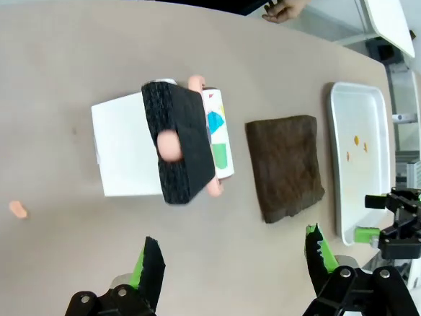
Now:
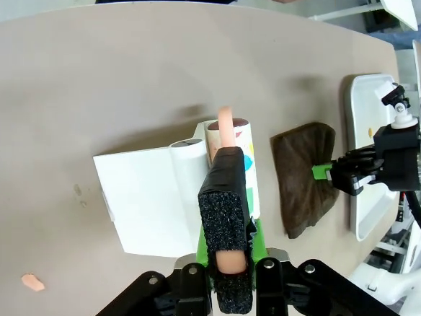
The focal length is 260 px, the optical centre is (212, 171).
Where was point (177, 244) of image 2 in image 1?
[148, 179]
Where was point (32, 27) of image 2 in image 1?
[61, 7]
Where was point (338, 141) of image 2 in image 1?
[320, 141]
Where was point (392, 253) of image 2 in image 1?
hidden
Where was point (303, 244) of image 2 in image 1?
[283, 235]
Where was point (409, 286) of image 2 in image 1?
hidden
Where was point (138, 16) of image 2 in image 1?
[141, 10]
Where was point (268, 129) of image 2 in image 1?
[247, 114]
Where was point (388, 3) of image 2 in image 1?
[381, 28]
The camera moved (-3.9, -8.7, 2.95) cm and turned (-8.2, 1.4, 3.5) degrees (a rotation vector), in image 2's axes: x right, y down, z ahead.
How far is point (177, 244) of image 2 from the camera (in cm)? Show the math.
Same point in image 1: (148, 179)
Lens distortion: small
Without the rotation = (148, 179) rotated by (8.2, -1.4, -3.5) degrees = (140, 146)
Shift in y = 146 − 244 = -98 px
Pixels from centre = 146 − 171 = -25 px
Depth = (focal length × move down − pixels from centre × move ahead) ÷ shift = (260 × (-8.7) − (-25) × 2.95) ÷ (-98) = (-2262 − (-73.75)) ÷ (-98) = -2188.25 ÷ (-98) = 22.3 cm
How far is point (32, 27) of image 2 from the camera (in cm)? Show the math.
Same point in image 1: (61, 7)
Lens distortion: too large to triangulate
Depth ≈ 16.7 cm
